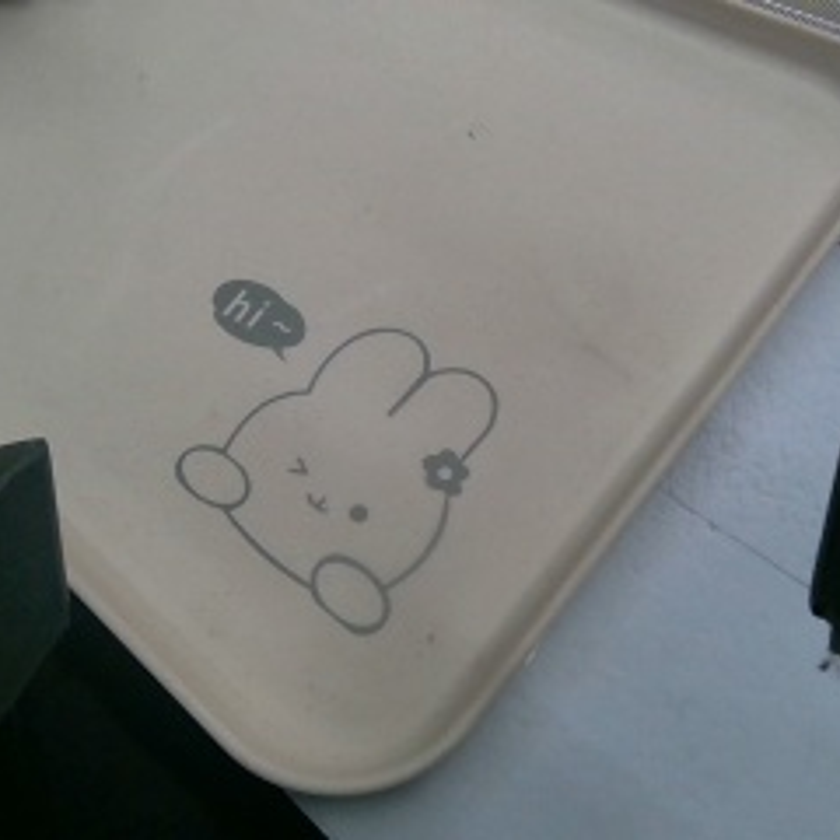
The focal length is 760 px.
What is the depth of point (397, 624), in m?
0.173
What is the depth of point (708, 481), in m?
0.183
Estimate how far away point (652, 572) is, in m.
0.174
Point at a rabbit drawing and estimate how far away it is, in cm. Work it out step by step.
Location: (334, 474)
Endpoints: (267, 557), (433, 368)
Apparent span = sqrt((433 - 267)^2 + (557 - 368)^2) = 252 px
Physical span ≈ 6.6 cm
Distance = focal length * physical span / apparent span = 760 * 6.6 / 252 = 19.9 cm
